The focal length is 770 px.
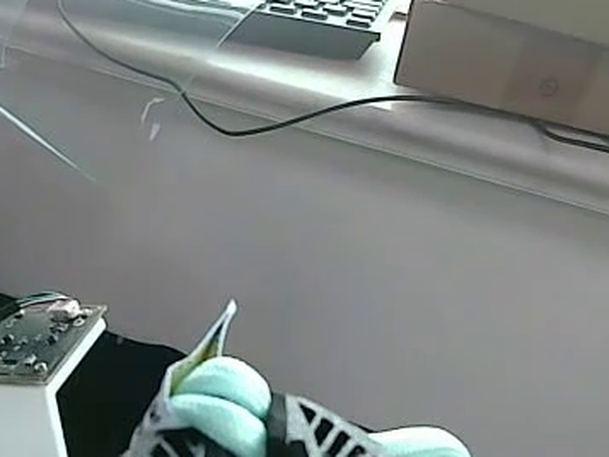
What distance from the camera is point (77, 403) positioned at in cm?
64.8

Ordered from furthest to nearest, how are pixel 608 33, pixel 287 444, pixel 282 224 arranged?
pixel 282 224 > pixel 608 33 > pixel 287 444

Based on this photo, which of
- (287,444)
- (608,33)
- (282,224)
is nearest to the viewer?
(287,444)

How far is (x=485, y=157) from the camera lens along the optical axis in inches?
17.69

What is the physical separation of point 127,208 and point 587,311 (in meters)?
0.359

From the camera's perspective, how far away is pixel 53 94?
599 mm

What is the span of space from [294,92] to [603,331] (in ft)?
0.838

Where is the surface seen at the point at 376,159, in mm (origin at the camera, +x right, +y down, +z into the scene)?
(47, -45, 509)

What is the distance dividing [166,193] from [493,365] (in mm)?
280

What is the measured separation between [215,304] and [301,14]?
0.813ft

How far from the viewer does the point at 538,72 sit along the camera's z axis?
1.419 ft

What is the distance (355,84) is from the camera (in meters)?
0.472

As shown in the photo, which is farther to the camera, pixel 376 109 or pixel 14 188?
pixel 14 188

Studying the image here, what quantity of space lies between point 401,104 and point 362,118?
0.080 feet

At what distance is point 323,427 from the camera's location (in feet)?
0.403

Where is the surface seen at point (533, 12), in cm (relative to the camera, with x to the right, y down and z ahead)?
(12.1, -11.3, 41.5)

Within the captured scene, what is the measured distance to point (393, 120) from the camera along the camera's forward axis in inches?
17.90

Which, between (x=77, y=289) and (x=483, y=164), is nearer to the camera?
(x=483, y=164)

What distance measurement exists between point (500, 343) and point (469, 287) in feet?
0.162

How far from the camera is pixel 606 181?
42.4cm

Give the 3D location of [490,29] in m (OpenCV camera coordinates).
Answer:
(0.102, -0.108, 0.430)

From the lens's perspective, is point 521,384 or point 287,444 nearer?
point 287,444

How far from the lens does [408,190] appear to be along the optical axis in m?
0.513
